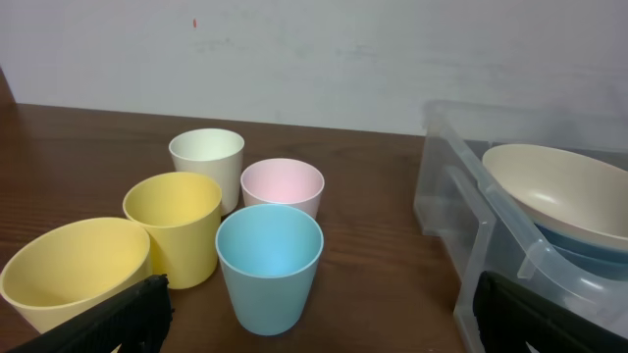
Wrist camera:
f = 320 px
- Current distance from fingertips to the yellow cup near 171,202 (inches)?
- 9.5 inches
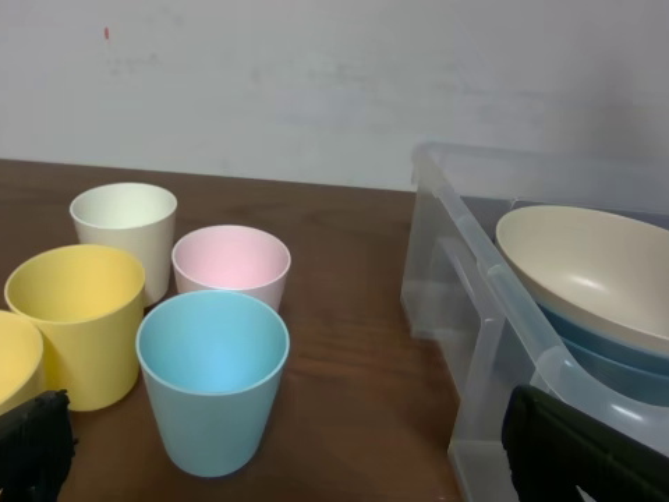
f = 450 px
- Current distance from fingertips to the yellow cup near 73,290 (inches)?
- 9.5 inches
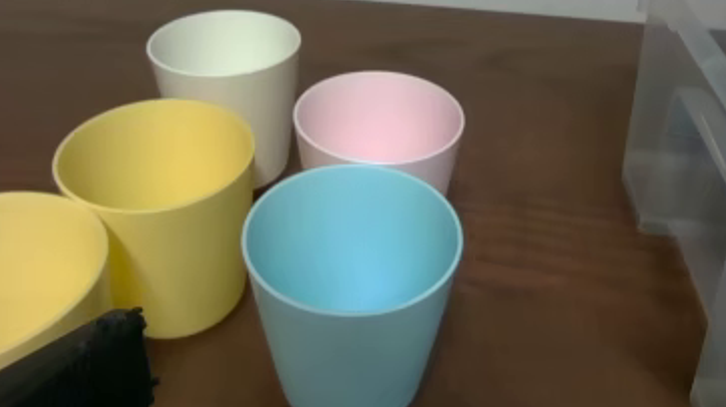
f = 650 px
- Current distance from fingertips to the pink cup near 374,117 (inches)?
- 9.6 inches
